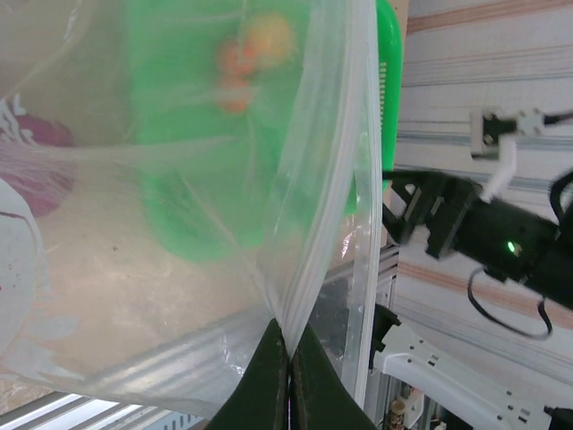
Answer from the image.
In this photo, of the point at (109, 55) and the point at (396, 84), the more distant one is the point at (396, 84).
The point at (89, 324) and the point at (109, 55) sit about twenty-six centimetres from each other.
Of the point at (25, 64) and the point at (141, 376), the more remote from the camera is the point at (141, 376).
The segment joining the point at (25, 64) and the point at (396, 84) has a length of forty-two centimetres.
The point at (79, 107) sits thirty-two centimetres from the camera.
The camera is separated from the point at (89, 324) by thirty-five centimetres.
